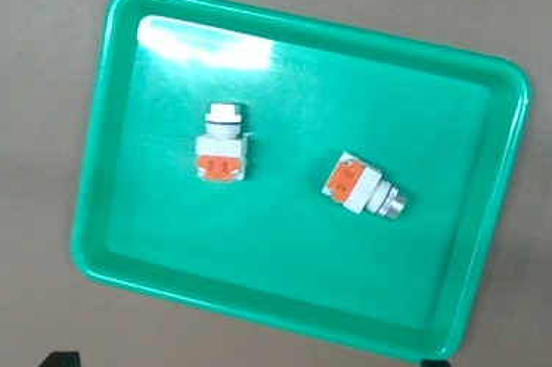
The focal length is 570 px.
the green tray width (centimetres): 33.6
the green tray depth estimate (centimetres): 49.7
